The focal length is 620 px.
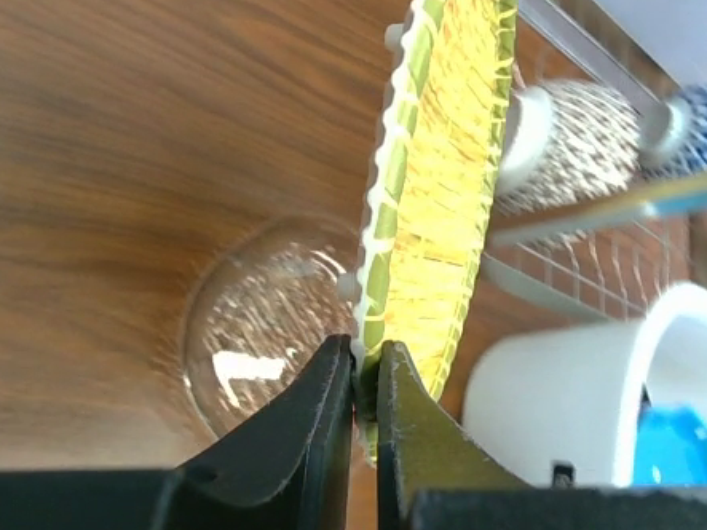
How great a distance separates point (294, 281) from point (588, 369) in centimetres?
18.1

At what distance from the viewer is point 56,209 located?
0.290m

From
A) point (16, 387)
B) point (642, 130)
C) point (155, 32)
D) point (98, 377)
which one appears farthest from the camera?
point (642, 130)

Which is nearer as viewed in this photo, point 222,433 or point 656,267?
point 222,433

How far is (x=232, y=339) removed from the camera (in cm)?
33.9

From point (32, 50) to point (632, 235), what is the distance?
513 millimetres

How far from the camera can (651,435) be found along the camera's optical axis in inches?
16.04

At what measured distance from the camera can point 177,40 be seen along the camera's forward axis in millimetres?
337

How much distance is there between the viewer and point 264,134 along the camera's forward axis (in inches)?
14.42

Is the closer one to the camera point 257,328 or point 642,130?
point 257,328

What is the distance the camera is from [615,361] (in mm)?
345

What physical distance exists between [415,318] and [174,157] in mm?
197

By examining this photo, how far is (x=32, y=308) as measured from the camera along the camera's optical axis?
28.0 cm

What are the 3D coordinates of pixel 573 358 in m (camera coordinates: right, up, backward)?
(0.136, -0.058, -0.377)

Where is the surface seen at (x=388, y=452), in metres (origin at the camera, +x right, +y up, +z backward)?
(0.005, -0.024, -0.081)

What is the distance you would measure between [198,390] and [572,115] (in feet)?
0.850

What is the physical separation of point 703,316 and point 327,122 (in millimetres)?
276

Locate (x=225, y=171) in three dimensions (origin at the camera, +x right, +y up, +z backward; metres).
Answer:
(-0.070, 0.052, -0.347)

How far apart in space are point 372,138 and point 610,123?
6.02 inches

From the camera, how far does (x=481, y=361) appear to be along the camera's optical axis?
44.5cm

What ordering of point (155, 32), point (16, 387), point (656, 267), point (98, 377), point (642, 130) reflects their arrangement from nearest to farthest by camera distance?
point (16, 387)
point (98, 377)
point (155, 32)
point (642, 130)
point (656, 267)

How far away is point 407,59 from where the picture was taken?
11.9 cm

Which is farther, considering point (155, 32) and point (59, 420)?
point (155, 32)
